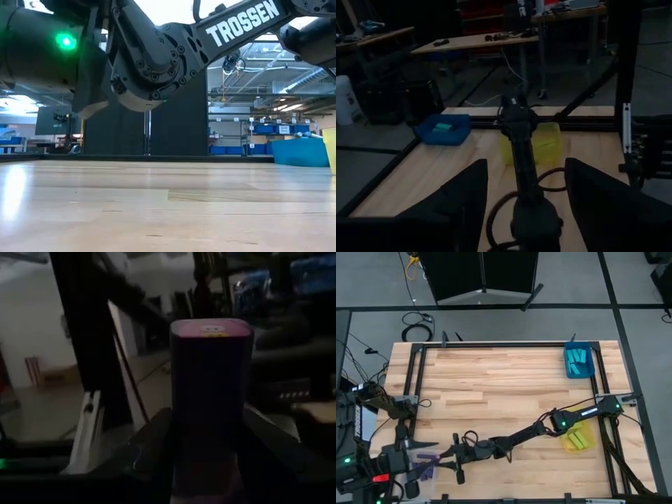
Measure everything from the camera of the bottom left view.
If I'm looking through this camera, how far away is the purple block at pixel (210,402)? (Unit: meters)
0.090 m
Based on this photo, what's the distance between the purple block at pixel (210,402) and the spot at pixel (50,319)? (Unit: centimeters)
521.5 cm
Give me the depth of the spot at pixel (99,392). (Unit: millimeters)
291 mm
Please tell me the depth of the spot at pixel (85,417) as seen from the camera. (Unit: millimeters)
283 mm
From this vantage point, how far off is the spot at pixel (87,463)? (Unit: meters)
0.252 m
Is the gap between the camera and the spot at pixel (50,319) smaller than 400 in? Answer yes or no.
yes
